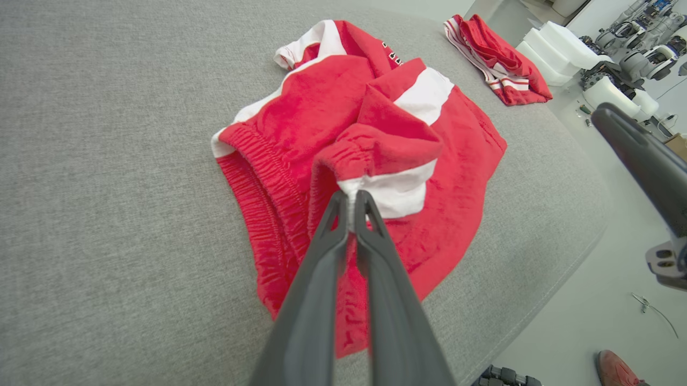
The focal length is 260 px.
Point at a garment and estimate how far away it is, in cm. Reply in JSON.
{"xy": [418, 154], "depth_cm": 12.5}
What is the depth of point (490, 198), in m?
0.263
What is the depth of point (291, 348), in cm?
5.2
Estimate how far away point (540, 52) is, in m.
1.701
